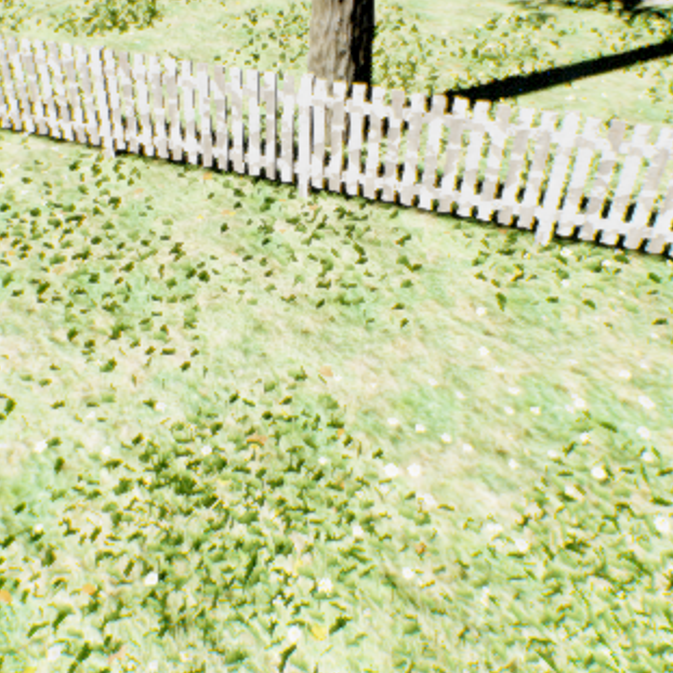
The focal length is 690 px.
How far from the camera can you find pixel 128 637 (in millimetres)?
4047

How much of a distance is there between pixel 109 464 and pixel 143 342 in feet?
4.00

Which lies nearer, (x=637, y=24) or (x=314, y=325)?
(x=314, y=325)

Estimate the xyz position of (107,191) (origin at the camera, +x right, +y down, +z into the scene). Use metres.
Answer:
(-2.58, -1.63, 7.36)

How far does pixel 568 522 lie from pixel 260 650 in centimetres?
206

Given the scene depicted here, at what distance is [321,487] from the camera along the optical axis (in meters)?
4.84

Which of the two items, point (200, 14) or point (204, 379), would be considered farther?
point (200, 14)

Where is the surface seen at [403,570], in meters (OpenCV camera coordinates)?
(0.36, 1.31, 4.42)

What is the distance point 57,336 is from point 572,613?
13.6 feet

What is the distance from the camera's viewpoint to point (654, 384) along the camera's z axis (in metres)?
5.76

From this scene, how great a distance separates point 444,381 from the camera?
221 inches

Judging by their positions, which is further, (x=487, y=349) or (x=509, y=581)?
(x=487, y=349)

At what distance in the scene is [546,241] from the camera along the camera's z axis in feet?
23.1

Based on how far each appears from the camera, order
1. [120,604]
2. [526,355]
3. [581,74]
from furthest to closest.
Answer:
[581,74]
[526,355]
[120,604]

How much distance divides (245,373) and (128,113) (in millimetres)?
3811

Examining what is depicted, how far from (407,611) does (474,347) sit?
230cm

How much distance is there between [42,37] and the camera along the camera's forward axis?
11.2 m

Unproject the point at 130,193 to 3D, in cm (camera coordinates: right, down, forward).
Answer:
(-232, -161, 742)

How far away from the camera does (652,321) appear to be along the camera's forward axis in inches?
249

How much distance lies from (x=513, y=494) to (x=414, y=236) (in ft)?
9.71

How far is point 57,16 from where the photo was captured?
39.7ft

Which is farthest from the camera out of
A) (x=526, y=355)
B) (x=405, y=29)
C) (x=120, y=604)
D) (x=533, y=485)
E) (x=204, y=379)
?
(x=405, y=29)

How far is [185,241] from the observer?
681cm
